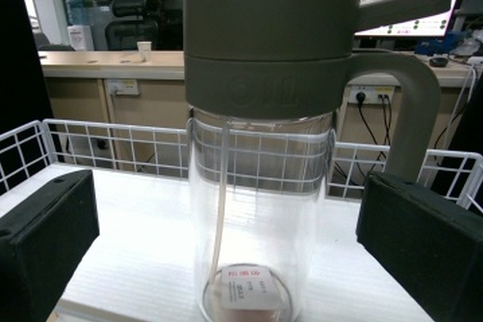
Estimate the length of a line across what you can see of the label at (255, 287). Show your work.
Actual span: about 2.4 cm
Edge pixels: (222, 287), (276, 287)
Span in the image = 276 - 222 = 54 px
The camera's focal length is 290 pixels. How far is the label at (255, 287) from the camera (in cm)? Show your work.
Depth = focal length * actual span / span in the image = 290 * 2.4 / 54 = 12.9 cm
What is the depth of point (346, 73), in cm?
9.6
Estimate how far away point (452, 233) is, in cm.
6.5
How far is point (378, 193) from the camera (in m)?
0.087
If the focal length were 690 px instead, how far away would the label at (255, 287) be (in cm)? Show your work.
Depth = focal length * actual span / span in the image = 690 * 2.4 / 54 = 30.7 cm
